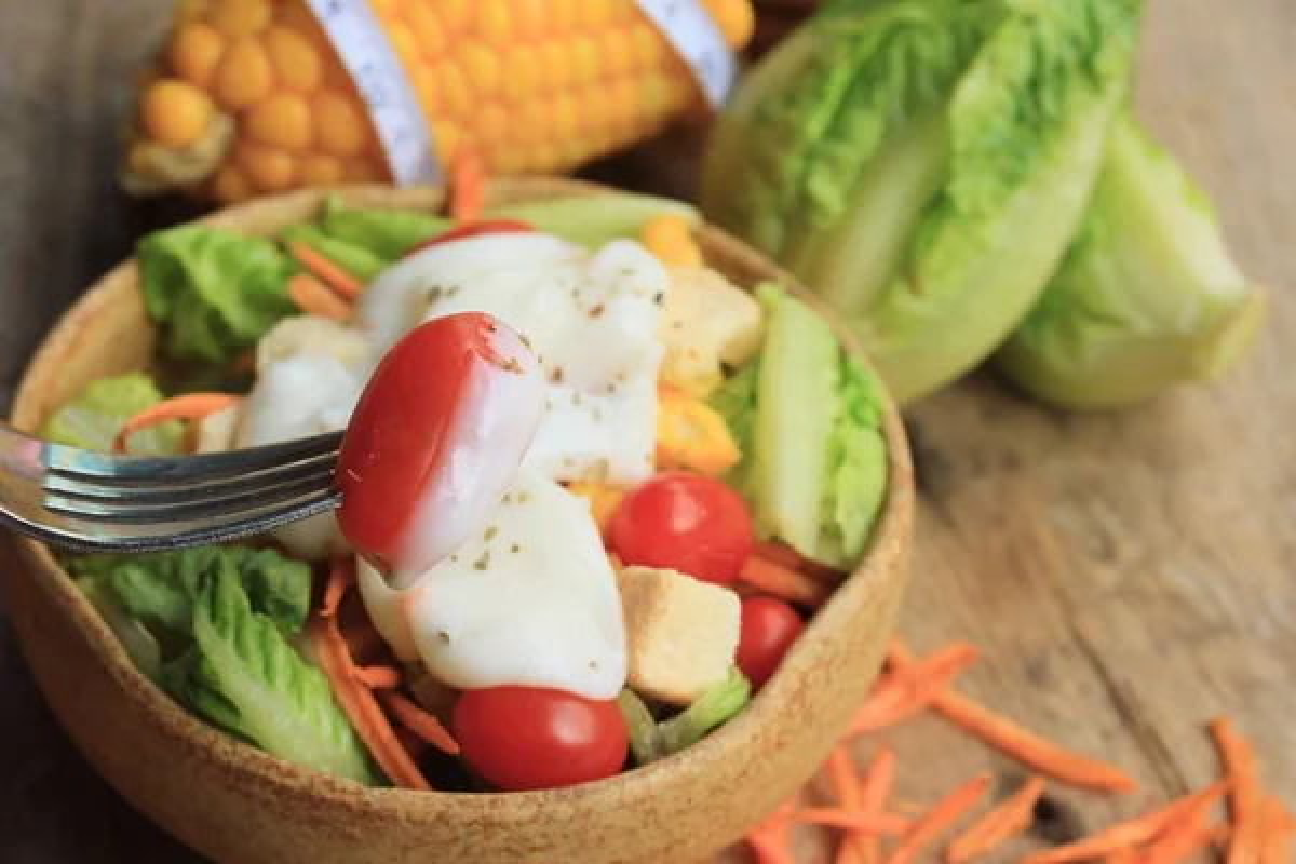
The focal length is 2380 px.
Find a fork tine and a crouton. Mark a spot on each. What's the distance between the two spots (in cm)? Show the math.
Fork tine: at (182, 463), depth ≈ 32.1 cm
Crouton: at (677, 633), depth ≈ 32.2 cm
Difference across the image ≈ 7.1 cm
Depth difference = 32.2 - 32.1 = 0.1 cm
Distance = sqrt(difference across the image^2 + depth difference^2) = sqrt(7.1^2 + 0.1^2) = 7.1 cm
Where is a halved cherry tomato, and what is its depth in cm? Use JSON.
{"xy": [437, 441], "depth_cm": 28.0}
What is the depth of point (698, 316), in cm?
36.1
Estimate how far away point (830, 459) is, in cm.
35.7
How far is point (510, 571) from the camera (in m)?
0.32
